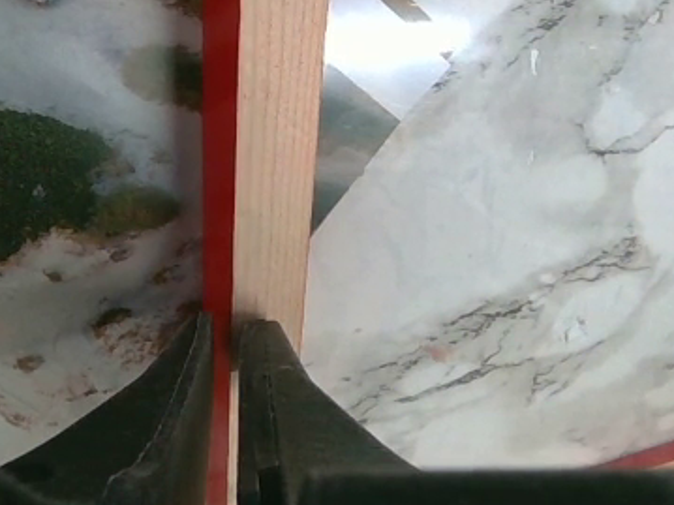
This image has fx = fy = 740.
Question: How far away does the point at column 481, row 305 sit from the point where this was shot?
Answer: Estimated at 21 cm.

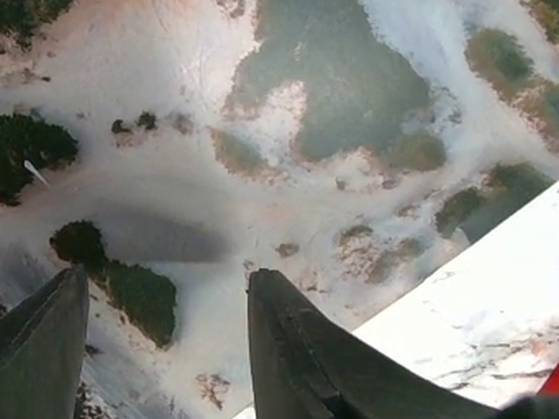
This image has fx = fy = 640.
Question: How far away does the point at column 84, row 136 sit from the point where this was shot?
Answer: Estimated at 13 cm.

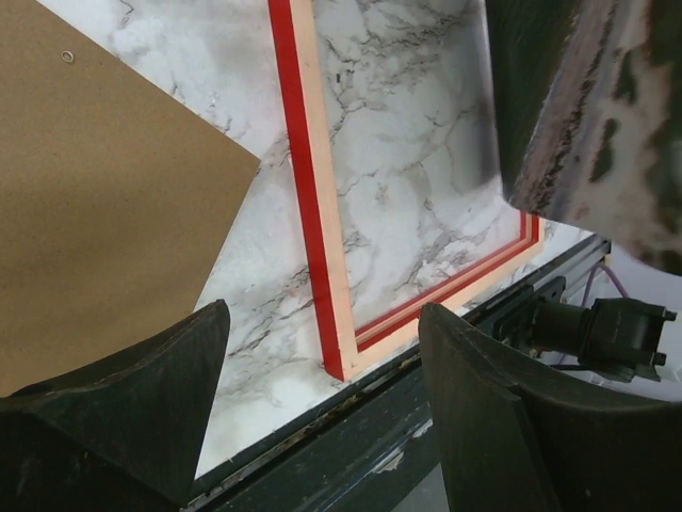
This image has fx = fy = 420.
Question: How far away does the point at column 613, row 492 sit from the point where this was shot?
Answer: Estimated at 5 cm.

